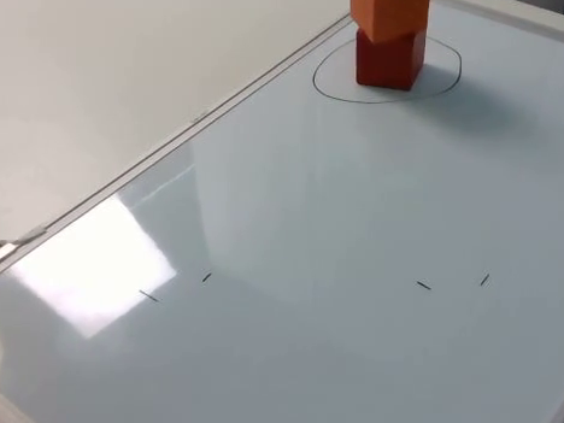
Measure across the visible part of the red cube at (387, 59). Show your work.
Real span ≈ 6.1 cm
Edge pixels: (357, 58), (423, 61)
Span in the image = sqrt((423 - 357)^2 + (61 - 58)^2) = 66 px
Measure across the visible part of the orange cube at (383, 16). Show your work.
Real span ≈ 6.2 cm
Edge pixels: (352, 16), (427, 16)
Span in the image = 427 - 352 = 75 px
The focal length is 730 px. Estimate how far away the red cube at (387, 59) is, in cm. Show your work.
Distance = focal length * real span / span in the image = 730 * 6.1 / 66 = 67.5 cm
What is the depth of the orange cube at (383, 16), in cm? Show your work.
Distance = focal length * real span / span in the image = 730 * 6.2 / 75 = 60.3 cm
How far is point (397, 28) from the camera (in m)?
0.605
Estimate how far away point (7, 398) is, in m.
0.460
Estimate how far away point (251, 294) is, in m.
0.504
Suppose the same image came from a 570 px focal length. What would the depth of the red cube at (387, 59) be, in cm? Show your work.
Distance = focal length * real span / span in the image = 570 * 6.1 / 66 = 52.7 cm
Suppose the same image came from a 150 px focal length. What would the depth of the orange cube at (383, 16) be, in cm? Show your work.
Distance = focal length * real span / span in the image = 150 * 6.2 / 75 = 12.4 cm
